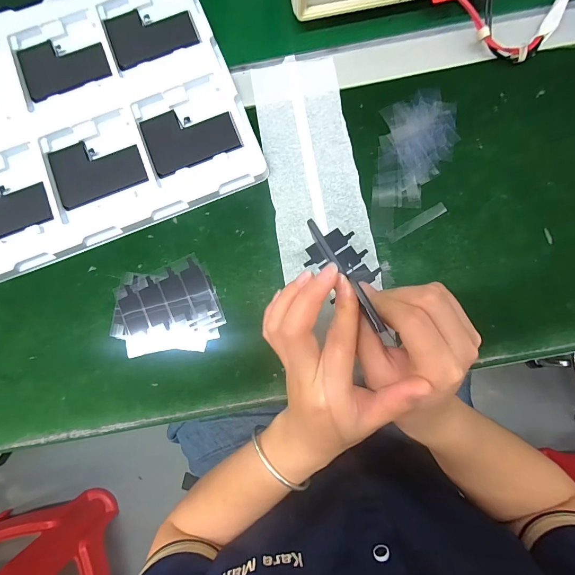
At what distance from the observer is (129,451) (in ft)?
3.26

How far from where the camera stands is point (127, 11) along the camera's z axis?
348 mm

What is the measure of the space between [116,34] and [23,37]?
10.1 cm

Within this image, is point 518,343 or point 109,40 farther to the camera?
point 109,40

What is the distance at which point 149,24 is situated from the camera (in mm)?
347

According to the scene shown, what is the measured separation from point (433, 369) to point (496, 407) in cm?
102.2

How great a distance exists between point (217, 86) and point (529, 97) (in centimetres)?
31.8

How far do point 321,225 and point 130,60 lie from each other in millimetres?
272

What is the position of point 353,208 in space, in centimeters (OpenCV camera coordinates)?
(6.5, -7.8, 31.9)

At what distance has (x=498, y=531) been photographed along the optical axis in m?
0.24

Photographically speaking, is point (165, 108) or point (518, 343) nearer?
point (518, 343)

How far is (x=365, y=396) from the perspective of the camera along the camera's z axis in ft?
0.70

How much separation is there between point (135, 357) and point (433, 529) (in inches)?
11.24

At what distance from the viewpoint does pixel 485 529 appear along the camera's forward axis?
244mm

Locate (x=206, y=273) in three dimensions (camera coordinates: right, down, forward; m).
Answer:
(-0.079, -0.014, 0.308)

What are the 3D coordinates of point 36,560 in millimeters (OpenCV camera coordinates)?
(-603, 657, 730)

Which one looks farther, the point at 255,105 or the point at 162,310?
the point at 255,105

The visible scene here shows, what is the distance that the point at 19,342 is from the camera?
0.30 m

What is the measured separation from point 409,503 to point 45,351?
0.36 metres

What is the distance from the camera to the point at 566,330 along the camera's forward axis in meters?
0.30

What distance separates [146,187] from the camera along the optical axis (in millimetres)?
315
